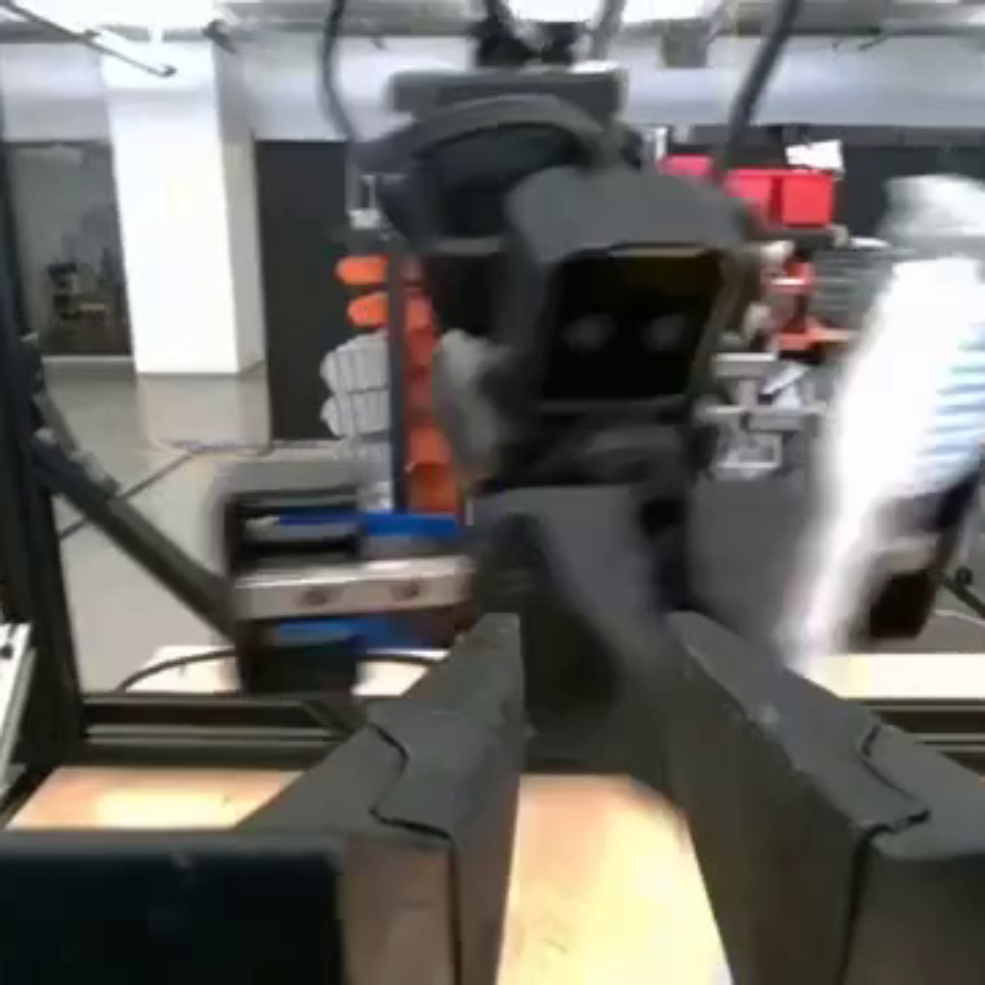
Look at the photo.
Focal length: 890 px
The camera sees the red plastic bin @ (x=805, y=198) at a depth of 205.2 centimetres.
